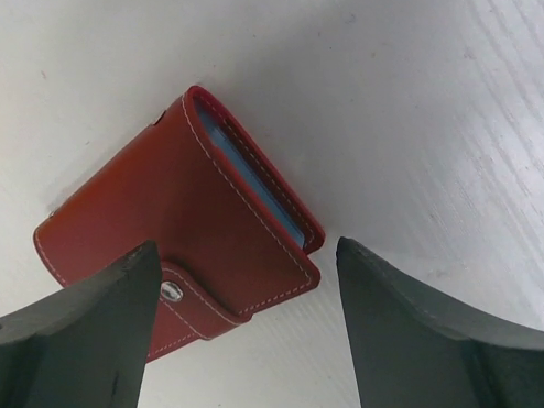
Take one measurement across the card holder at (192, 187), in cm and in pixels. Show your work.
True span ≈ 7.6 cm
Edges: (111, 160), (250, 315)
Apparent span = √((250 − 111)² + (315 − 160)²) = 208 px
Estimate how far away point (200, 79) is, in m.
0.15
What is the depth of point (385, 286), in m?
0.10
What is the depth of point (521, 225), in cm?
13.4
